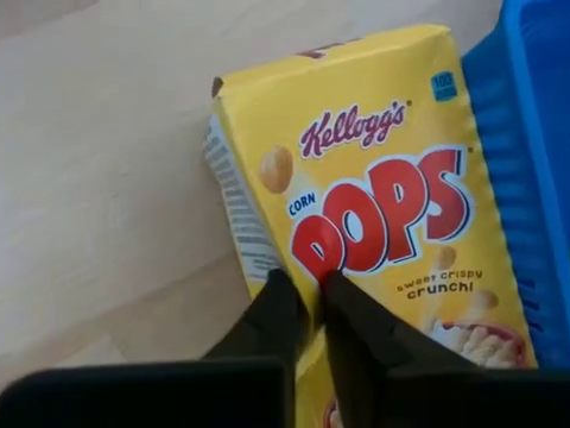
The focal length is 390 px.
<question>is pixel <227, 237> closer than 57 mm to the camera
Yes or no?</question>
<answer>no</answer>
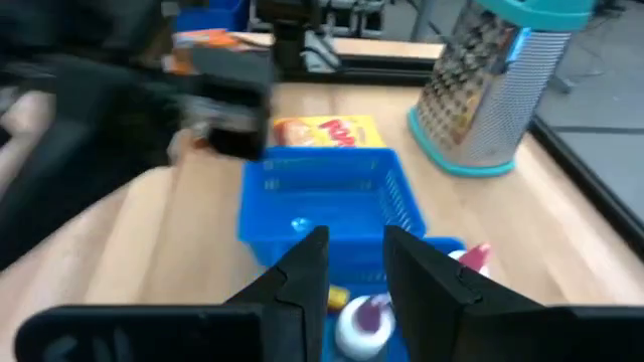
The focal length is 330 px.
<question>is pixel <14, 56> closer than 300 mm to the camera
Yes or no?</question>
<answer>yes</answer>
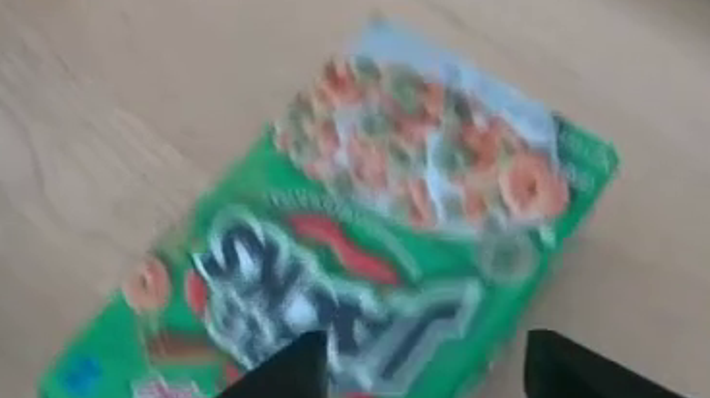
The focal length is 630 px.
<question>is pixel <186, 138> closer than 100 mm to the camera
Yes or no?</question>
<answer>no</answer>
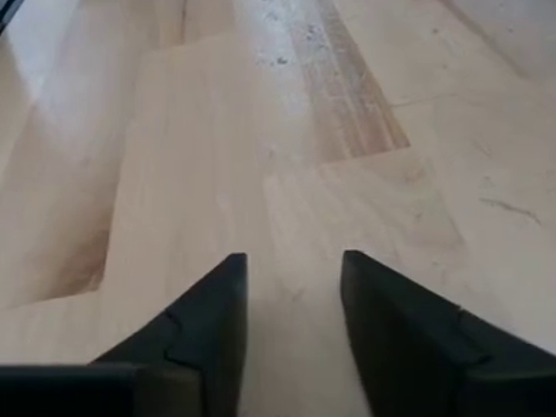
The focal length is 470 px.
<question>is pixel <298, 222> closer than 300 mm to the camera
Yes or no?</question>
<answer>yes</answer>
